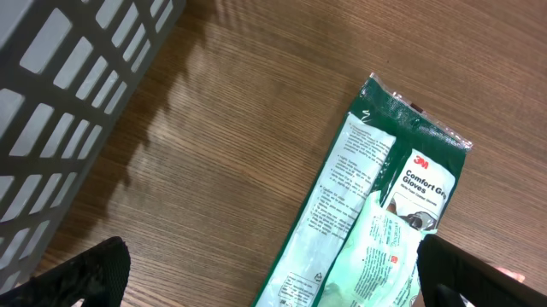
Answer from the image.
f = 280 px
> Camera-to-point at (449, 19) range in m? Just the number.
0.309
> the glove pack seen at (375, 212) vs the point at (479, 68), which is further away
point at (479, 68)
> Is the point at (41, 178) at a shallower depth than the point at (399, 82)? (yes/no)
yes
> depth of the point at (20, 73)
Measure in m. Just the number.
0.108
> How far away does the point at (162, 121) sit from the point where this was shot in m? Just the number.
0.254
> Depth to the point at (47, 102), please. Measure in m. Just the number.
0.131
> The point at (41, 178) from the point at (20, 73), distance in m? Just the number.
0.075
